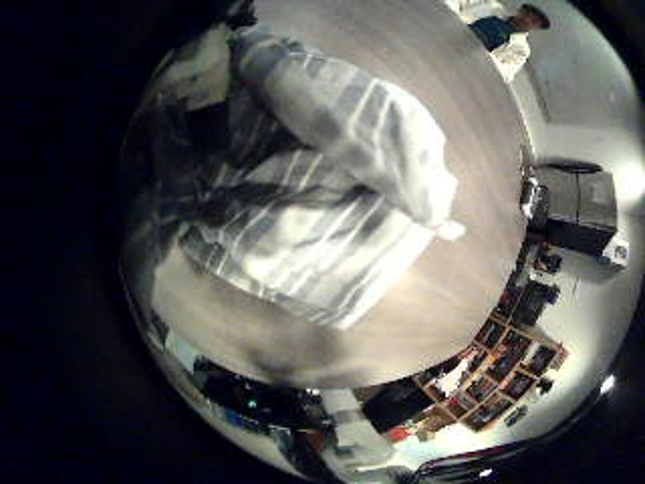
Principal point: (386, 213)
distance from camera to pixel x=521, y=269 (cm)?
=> 162.8 cm.
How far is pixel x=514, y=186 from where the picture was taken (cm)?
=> 44.6 cm.
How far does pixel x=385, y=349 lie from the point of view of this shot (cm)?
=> 24.3 cm.
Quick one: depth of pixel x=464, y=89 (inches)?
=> 10.2 in.
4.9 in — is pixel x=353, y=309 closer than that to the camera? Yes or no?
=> No.
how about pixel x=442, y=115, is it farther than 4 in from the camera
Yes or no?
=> Yes.
